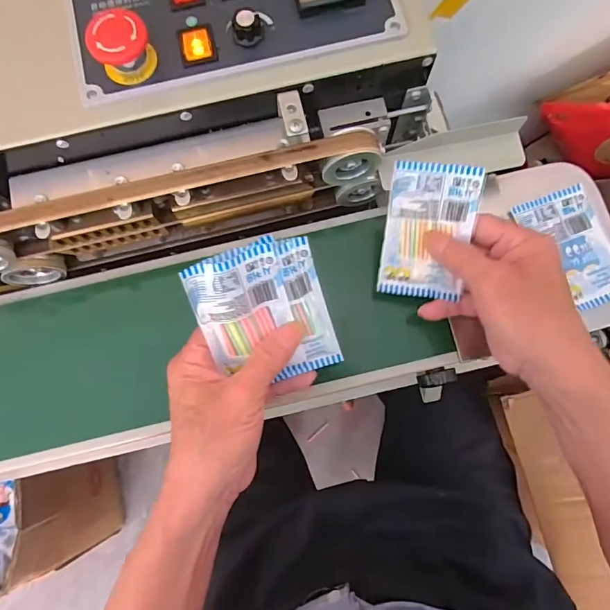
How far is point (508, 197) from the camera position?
0.415 m

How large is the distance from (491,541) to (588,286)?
0.862ft

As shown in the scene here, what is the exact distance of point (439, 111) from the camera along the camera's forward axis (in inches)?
23.56

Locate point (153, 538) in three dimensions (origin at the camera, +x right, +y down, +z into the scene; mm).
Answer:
(-92, 142, 266)

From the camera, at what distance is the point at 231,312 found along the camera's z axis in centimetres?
29.4

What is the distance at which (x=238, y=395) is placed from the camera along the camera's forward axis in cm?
27.7

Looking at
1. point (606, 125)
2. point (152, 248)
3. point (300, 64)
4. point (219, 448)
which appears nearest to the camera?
point (219, 448)

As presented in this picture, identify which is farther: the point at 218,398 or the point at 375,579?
the point at 375,579

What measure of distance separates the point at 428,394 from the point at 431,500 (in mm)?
109

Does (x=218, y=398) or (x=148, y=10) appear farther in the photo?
(x=148, y=10)

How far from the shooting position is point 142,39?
0.285 meters

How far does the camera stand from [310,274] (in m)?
0.305

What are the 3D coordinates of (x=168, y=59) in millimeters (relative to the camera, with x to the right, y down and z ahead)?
(-96, -173, 308)

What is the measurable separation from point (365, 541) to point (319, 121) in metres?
0.399

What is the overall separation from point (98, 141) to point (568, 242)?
0.389 m

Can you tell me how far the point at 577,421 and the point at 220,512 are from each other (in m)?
0.239

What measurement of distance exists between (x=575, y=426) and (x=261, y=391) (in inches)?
8.05

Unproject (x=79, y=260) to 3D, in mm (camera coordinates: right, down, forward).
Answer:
(-207, -40, 401)

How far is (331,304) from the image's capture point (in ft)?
1.613

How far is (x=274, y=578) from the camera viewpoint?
423 millimetres

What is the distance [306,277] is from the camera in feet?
1.000

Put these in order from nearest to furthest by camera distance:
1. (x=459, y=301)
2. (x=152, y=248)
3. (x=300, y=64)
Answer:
(x=300, y=64), (x=459, y=301), (x=152, y=248)

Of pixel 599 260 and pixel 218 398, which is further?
pixel 599 260
